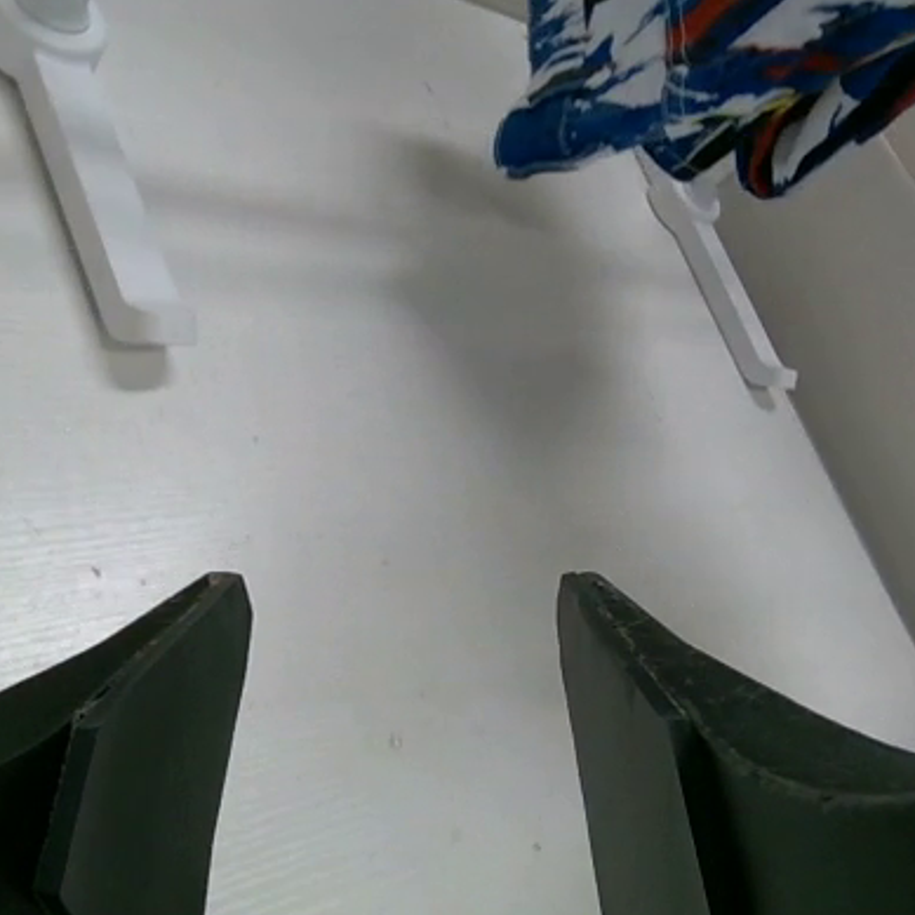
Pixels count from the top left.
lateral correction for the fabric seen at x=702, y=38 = right
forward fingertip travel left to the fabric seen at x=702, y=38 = 34 cm
